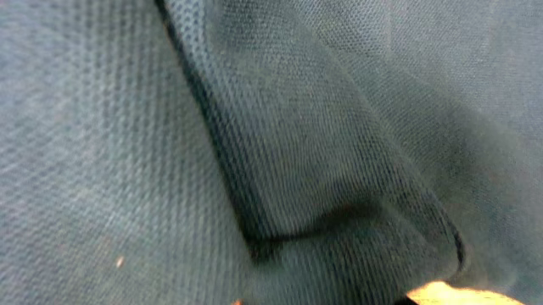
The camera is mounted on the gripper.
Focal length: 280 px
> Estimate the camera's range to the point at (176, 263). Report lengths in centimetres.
5.3 centimetres
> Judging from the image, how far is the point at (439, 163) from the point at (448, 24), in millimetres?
56 millimetres
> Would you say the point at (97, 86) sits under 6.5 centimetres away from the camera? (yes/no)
Yes
